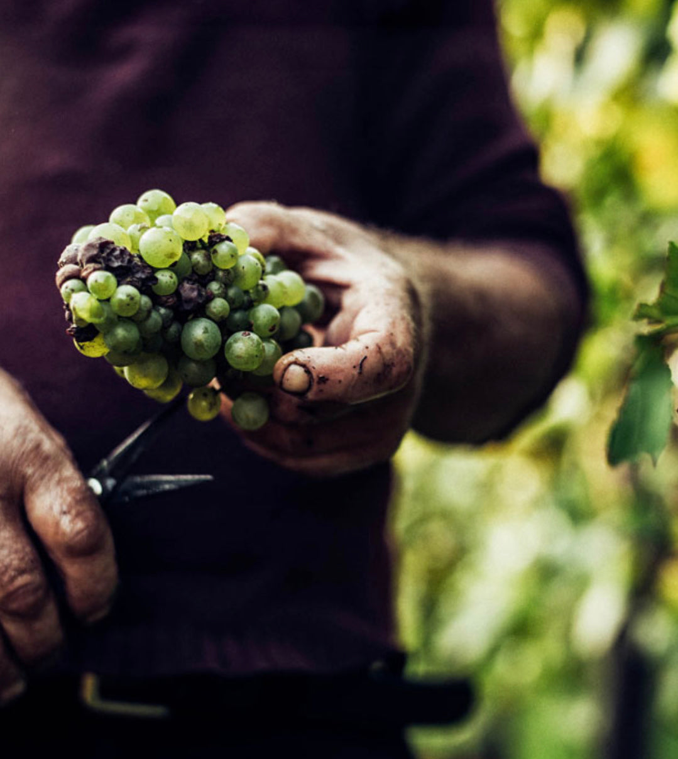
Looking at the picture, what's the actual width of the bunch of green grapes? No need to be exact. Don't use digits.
nine centimetres
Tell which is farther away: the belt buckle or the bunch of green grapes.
the belt buckle
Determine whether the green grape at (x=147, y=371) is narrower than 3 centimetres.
yes
